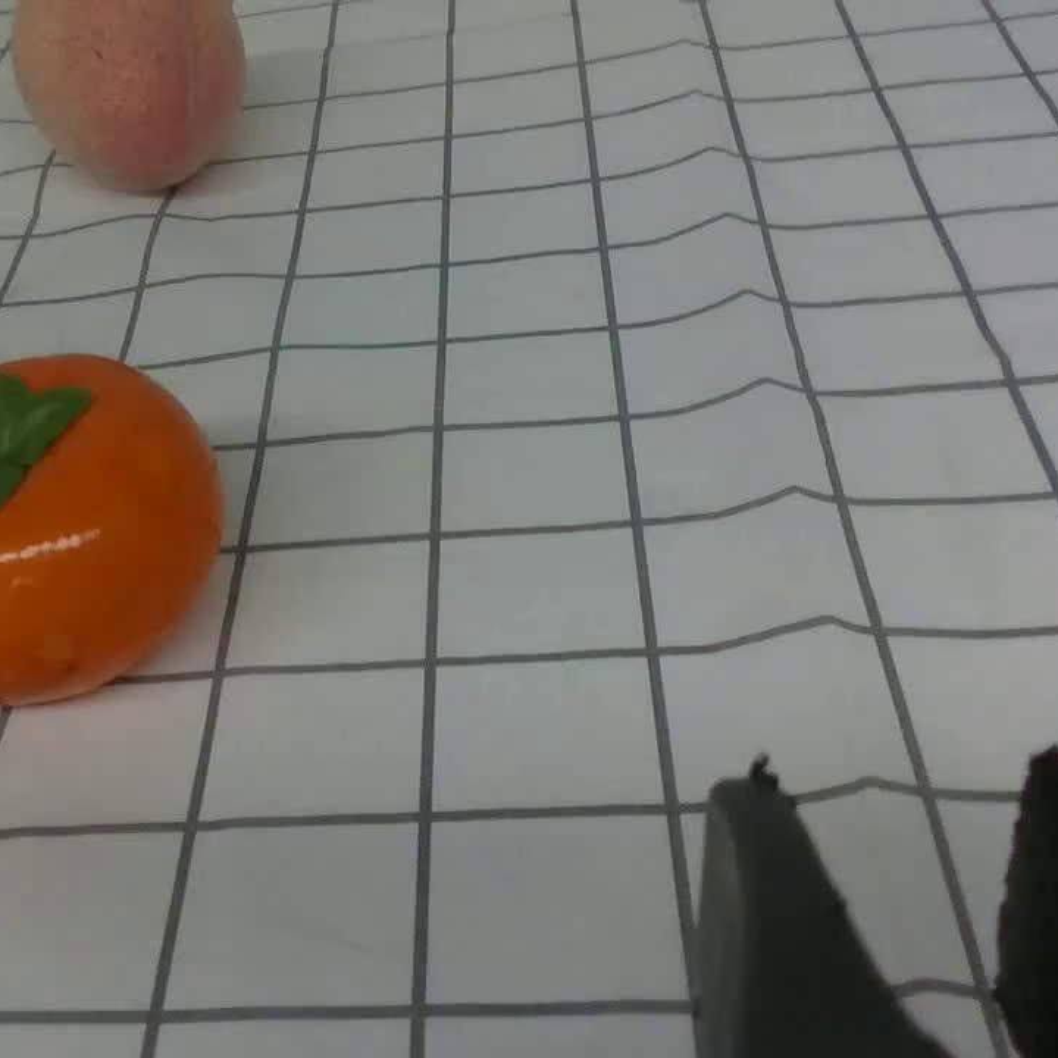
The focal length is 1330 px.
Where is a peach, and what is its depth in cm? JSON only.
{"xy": [131, 63], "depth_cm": 40.5}
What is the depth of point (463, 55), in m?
0.498
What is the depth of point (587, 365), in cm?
35.2
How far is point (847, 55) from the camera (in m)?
0.449
